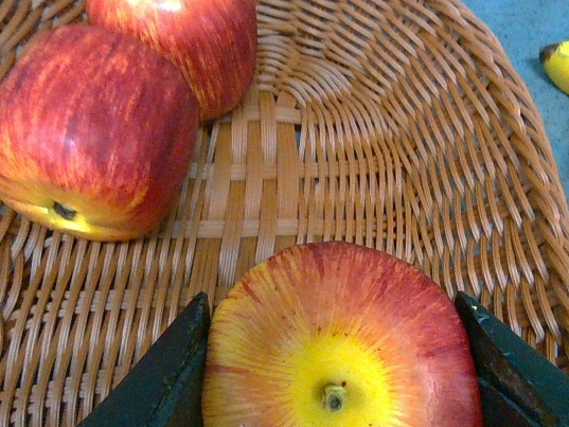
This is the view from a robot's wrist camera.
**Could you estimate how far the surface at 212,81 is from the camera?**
The photo places the surface at 212,81 at a depth of 17 cm.

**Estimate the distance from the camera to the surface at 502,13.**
The surface at 502,13 is at a depth of 33 cm.

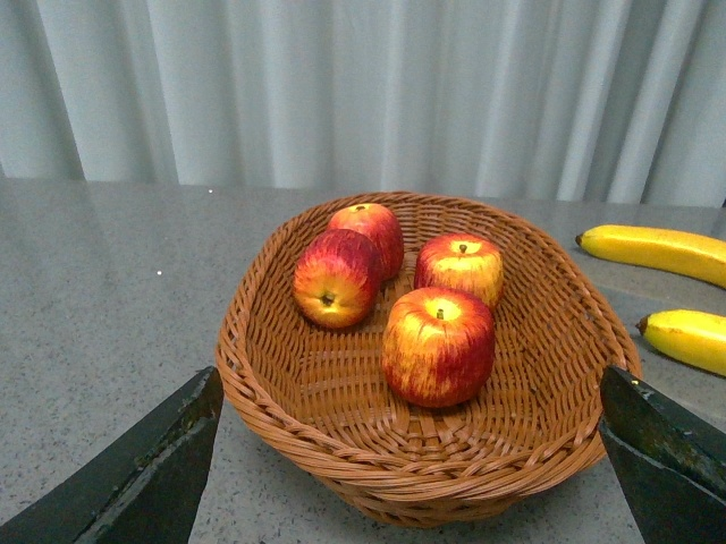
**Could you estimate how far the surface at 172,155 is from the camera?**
The photo places the surface at 172,155 at a depth of 71 cm.

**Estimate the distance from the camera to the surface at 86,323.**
The surface at 86,323 is at a depth of 37 cm.

